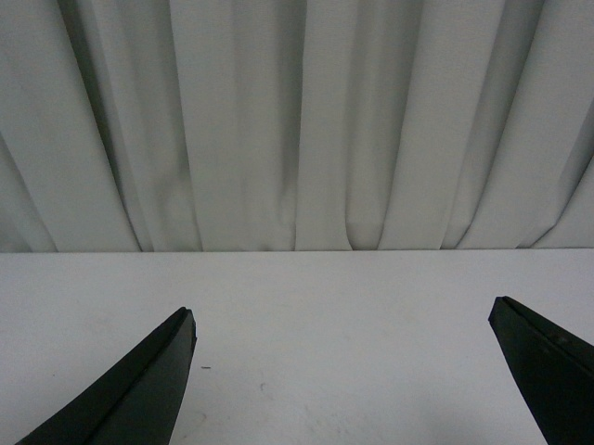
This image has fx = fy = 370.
Query: Checking: how far is pixel column 174, row 289 from my camera right now (inches)? Tell me briefly.
Result: Roughly 20.6 inches.
Query: For pixel column 69, row 257 and pixel column 165, row 57, how much farther from the camera is the first (inches)? Tell me briefly.
Result: by 6.2 inches
Query: Along the viewing direction, how far away is pixel column 15, row 320 (inches)? Tell me briefly.
Result: Somewhere near 18.8 inches.
